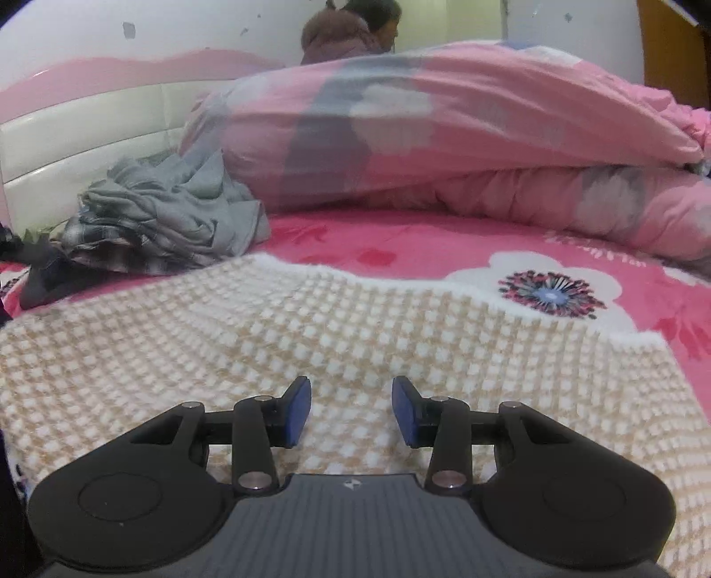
<question>Assess if the point at (234, 179) is at a larger distance from the camera than the sheet at pixel (400, 249). Reply YES or NO.</question>
<answer>YES</answer>
<question>Find the depth of the puffy pink quilt at pixel (467, 134). I need it in millimeters.</question>
<answer>418</answer>
<question>The point at (213, 186) and the point at (537, 258): which one is nearer to the camera?</question>
<answer>point at (537, 258)</answer>
<question>Judging from the image, how far is the puffy pink quilt at pixel (467, 134) from the sheet at pixel (400, 249) (millimeters)?</question>
<answer>203</answer>
<question>I'm trying to figure out how much farther back the point at (251, 184) is than the point at (266, 249). Any idea (millimeters)?</question>
<answer>82</answer>
<question>Calculate the distance from the point at (537, 258) to the point at (234, 179). I need it in millimeters.</question>
<answer>533</answer>
